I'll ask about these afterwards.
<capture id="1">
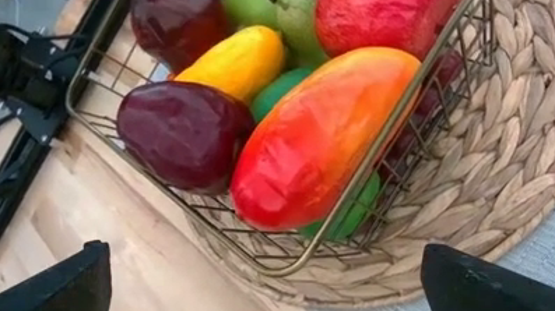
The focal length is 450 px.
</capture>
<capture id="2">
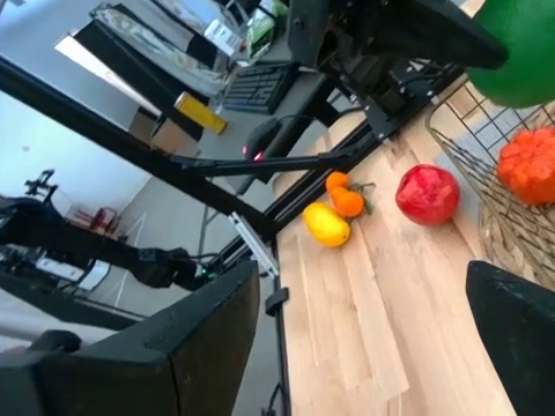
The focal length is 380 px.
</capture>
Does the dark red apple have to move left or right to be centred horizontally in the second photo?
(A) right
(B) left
(B)
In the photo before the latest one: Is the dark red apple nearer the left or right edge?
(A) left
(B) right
(A)
